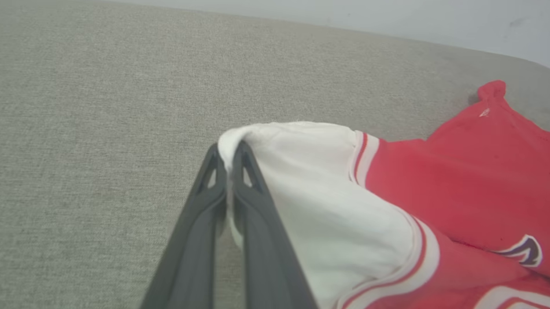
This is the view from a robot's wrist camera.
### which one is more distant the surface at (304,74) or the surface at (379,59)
the surface at (379,59)

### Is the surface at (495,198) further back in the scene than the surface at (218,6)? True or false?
false

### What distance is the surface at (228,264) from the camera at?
168 millimeters

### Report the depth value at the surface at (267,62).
312 millimeters

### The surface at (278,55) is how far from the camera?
328 millimeters

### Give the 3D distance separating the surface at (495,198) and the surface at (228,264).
222 millimeters

